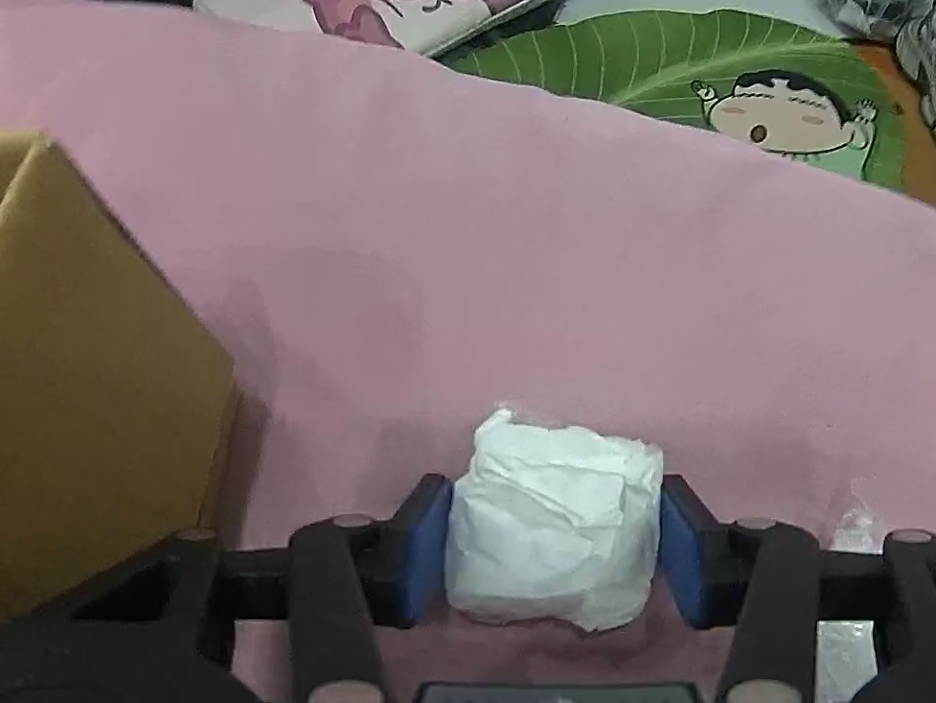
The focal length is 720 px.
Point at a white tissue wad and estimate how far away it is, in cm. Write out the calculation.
Position in the image: (555, 510)
Edge pixels: (542, 617), (569, 426)
Size in the image = sqrt((569 - 542)**2 + (617 - 426)**2) = 193 px
Physical size ~ 3.9 cm
Distance = focal length * physical size / size in the image = 720 * 3.9 / 193 = 14.5 cm
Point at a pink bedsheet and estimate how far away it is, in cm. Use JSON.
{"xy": [406, 246], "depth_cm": 18.5}
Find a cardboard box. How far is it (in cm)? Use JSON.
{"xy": [76, 415], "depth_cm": 9.5}
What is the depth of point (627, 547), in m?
0.13
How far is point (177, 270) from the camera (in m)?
0.18
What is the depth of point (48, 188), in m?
0.09
